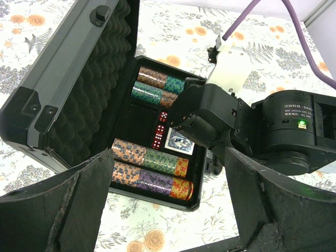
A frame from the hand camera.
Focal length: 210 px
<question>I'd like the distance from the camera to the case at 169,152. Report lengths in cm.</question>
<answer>45.2</answer>
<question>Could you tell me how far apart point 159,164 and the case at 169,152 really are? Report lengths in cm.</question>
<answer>4.4</answer>
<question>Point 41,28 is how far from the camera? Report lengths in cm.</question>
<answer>51.3</answer>
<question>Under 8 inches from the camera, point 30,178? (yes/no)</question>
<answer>no</answer>
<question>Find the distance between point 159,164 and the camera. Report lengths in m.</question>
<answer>0.418</answer>
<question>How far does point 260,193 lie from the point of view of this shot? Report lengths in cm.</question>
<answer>8.9</answer>
